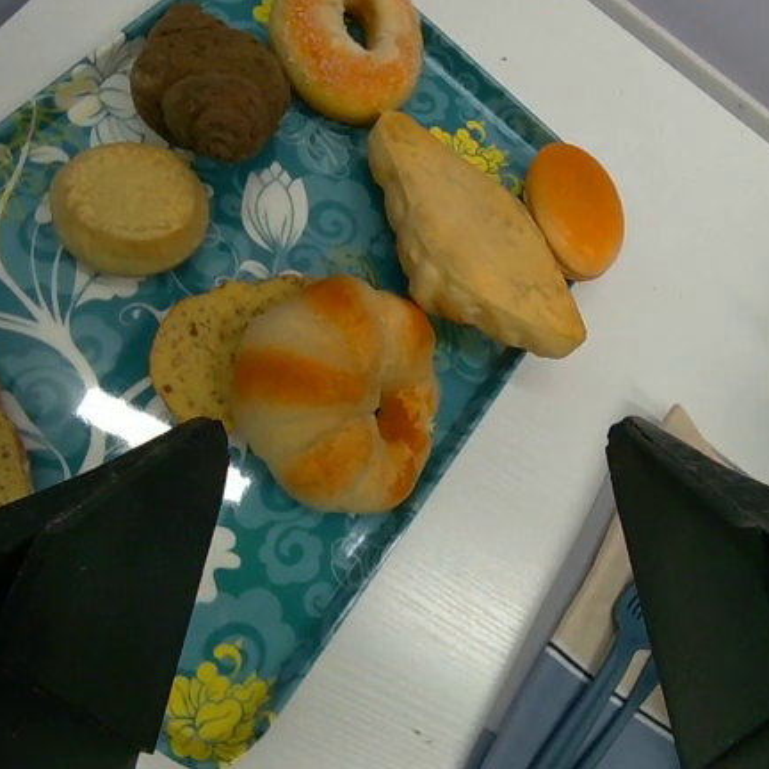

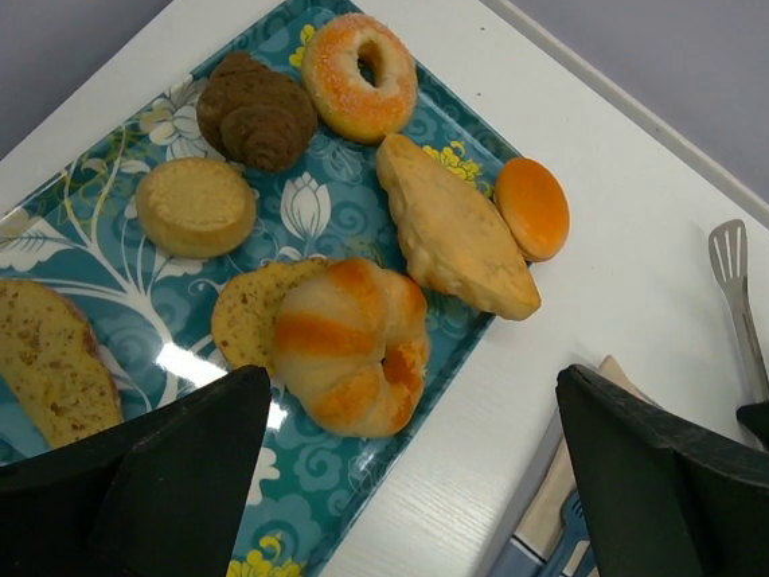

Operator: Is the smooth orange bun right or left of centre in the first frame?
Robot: right
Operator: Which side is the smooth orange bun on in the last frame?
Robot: right
